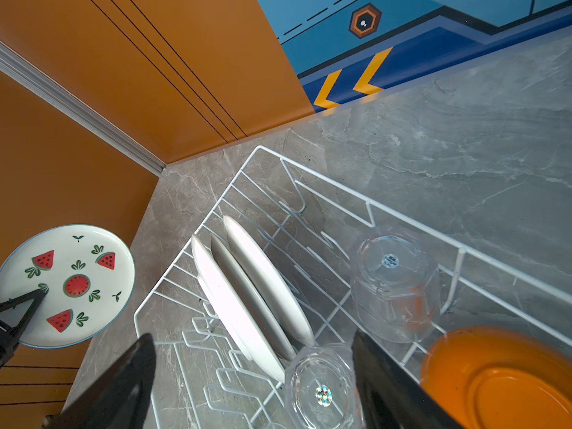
> Find the left/right offset of the upturned orange bowl at (512,383) relative to the tips of the gripper. A rough figure will do.
Right by 176 mm
> What's the offset between my fingertips and the tumbler at (321,386), per axis of my own frame? A rough figure will do.
Right by 58 mm, then down by 124 mm, then forward by 52 mm
> Suppose you drive the end effector forward by 50 mm. Would you still come up short of the upturned orange bowl at (512,383)?
No
